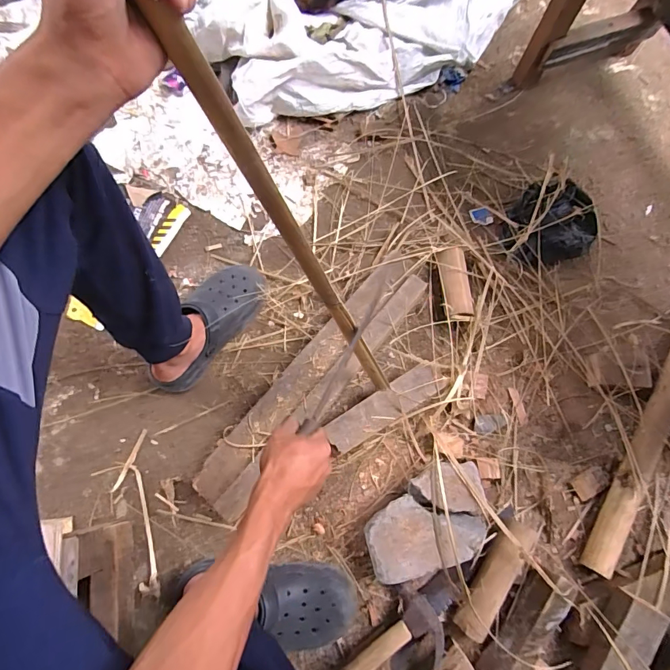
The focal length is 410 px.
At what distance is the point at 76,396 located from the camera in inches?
30.24

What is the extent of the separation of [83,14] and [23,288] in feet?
0.710

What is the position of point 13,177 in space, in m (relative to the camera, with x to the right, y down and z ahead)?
(-0.212, -0.104, 0.272)

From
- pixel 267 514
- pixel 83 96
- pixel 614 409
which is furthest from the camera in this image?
pixel 614 409

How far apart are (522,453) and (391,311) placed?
0.347m

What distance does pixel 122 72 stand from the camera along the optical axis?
0.268 meters

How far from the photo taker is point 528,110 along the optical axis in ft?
3.078

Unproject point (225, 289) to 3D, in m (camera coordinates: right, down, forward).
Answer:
(-0.207, -0.086, 0.777)

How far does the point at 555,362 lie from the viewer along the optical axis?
2.575ft

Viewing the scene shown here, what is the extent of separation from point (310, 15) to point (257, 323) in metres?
0.753

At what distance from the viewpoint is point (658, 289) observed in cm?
82.3

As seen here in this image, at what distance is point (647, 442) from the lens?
70.4 cm

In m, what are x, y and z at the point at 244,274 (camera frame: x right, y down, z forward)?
(-0.173, -0.116, 0.786)

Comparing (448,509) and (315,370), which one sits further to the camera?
(315,370)

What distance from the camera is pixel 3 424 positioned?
338mm

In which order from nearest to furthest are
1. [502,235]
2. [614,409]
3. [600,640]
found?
[600,640] → [614,409] → [502,235]

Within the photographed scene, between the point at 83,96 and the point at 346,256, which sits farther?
the point at 346,256

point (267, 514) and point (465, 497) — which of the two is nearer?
point (267, 514)

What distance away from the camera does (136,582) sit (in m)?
0.671

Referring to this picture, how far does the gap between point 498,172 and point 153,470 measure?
0.912 meters

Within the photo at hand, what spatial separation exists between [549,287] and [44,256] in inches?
32.25

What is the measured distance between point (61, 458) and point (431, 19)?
1.234 meters

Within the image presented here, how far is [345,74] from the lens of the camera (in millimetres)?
887
